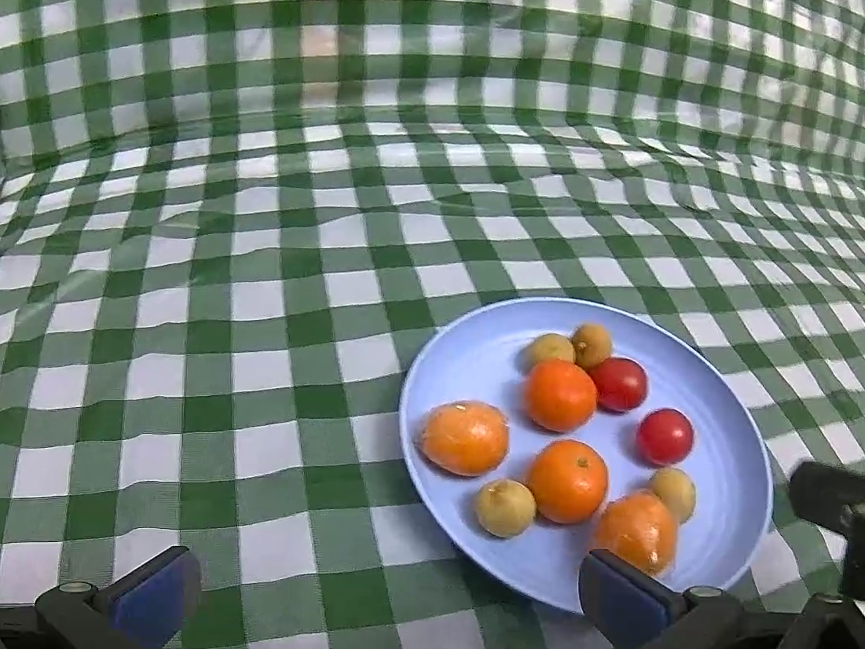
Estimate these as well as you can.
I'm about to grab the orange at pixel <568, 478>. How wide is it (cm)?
approx. 3.7 centimetres
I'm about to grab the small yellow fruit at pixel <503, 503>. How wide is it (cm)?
approx. 2.6 centimetres
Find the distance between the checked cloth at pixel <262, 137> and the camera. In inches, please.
approx. 19.2 inches
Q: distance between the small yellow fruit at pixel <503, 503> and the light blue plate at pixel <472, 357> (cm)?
approx. 9.9 centimetres
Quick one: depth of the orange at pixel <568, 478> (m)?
approx. 0.247 metres
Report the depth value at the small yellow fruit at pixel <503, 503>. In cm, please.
approx. 24.5 centimetres
